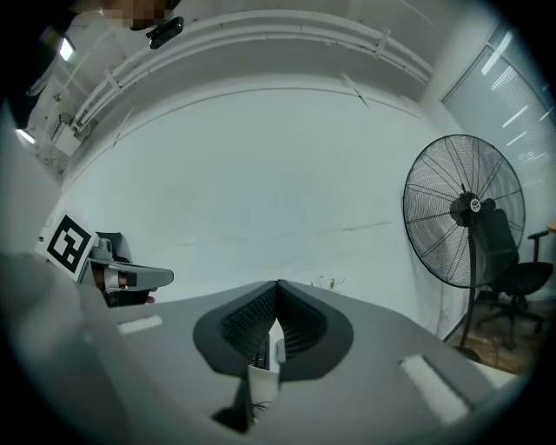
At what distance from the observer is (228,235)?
1.674 ft

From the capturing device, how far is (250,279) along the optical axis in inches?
18.46

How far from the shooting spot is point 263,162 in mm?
587

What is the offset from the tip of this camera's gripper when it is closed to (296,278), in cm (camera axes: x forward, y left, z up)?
(36.2, -7.7, -17.1)

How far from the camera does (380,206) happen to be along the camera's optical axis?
0.535m

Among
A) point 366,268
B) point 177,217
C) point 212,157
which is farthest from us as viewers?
point 212,157

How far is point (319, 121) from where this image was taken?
659 mm

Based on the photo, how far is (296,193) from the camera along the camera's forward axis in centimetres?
54.9

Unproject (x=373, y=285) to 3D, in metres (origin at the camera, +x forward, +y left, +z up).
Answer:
(0.452, -0.404, -0.282)

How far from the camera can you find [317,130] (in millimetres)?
639

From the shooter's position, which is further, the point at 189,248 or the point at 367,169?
the point at 367,169

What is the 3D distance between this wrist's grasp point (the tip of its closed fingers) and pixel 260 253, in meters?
0.399

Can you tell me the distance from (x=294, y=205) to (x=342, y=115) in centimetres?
74.5

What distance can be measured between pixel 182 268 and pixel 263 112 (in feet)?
3.135

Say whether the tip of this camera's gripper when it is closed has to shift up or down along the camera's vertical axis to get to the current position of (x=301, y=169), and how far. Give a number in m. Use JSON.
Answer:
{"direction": "up", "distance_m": 0.286}

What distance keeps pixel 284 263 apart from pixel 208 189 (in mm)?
471

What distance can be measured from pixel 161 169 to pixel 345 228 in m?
1.028

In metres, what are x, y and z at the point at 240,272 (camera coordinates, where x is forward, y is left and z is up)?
(0.476, 0.147, -0.205)

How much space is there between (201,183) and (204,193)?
60mm

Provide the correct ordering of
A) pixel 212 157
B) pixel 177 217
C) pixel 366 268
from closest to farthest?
pixel 366 268 → pixel 177 217 → pixel 212 157

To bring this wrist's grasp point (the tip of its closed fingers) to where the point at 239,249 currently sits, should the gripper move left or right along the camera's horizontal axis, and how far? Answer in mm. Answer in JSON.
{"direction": "left", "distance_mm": 146}

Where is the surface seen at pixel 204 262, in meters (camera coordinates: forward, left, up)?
(0.485, 0.303, -0.176)

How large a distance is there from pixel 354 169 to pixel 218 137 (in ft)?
2.454

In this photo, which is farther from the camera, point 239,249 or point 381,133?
point 381,133

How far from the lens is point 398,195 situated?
0.549 m

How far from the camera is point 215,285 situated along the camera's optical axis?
0.463 meters
